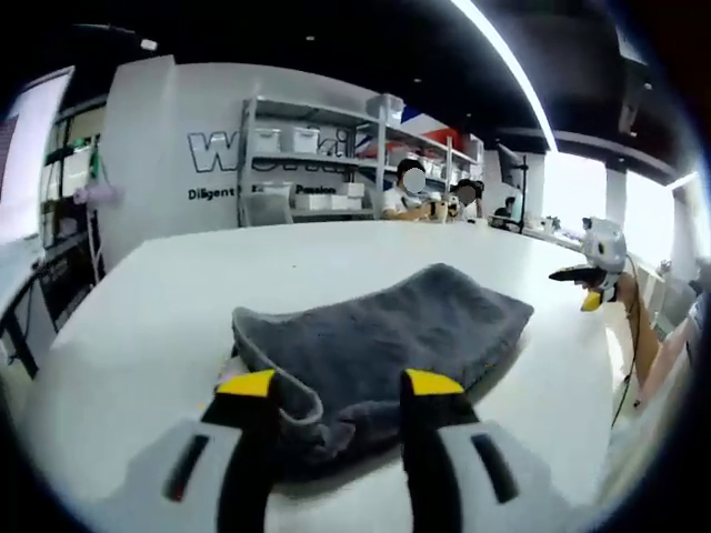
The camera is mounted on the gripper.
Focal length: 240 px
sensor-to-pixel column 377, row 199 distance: 1.775 m
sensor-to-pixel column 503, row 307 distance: 0.257 m
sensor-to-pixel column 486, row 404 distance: 0.158 m
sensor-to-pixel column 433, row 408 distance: 0.071 m
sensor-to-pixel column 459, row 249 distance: 0.763 m
